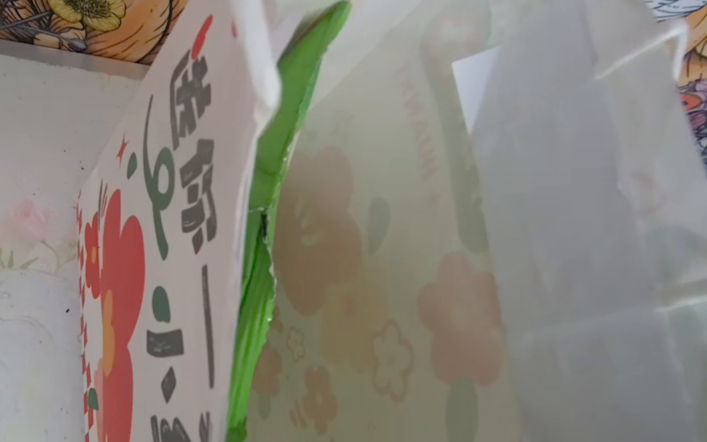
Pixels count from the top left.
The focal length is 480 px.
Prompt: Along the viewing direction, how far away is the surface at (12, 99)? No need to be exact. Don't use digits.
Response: thirty-one centimetres

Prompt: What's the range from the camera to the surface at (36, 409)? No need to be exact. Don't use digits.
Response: twenty-six centimetres

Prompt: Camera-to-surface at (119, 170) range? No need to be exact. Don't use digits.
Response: sixteen centimetres

